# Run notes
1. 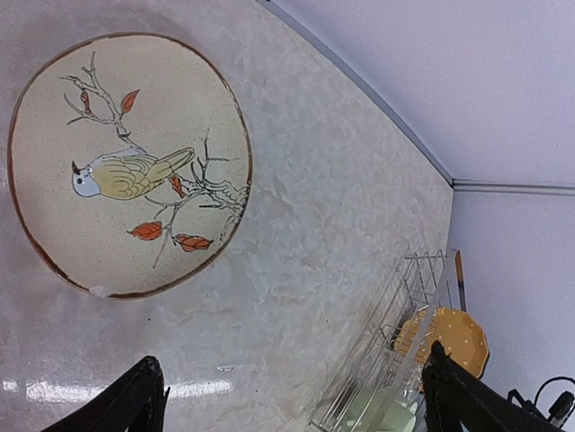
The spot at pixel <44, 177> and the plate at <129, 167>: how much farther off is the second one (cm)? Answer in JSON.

{"estimate_cm": 4.9}

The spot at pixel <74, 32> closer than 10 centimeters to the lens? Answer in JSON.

{"estimate": false}

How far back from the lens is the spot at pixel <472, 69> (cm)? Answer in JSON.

{"estimate_cm": 38.4}

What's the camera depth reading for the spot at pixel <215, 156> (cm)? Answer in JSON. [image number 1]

{"estimate_cm": 26.6}

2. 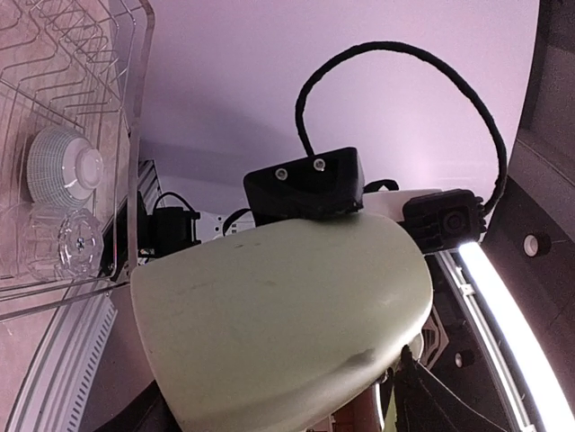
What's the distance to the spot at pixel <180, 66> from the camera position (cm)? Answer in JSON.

{"estimate_cm": 56.3}

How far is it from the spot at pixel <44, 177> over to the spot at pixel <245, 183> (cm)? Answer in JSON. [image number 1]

{"estimate_cm": 16.6}

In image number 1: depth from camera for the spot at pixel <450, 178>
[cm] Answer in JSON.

{"estimate_cm": 85.8}

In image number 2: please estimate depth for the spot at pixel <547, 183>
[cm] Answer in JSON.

{"estimate_cm": 184.7}

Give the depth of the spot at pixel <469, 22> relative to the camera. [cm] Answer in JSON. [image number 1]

{"estimate_cm": 29.4}

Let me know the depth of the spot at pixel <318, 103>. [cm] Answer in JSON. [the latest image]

{"estimate_cm": 63.1}

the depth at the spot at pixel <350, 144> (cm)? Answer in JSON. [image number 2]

{"estimate_cm": 68.7}

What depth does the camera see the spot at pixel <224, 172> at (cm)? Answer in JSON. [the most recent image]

{"estimate_cm": 70.6}

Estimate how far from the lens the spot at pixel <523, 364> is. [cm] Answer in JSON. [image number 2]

{"estimate_cm": 44.4}

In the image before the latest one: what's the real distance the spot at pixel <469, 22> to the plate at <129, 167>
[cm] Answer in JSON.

{"estimate_cm": 40.3}

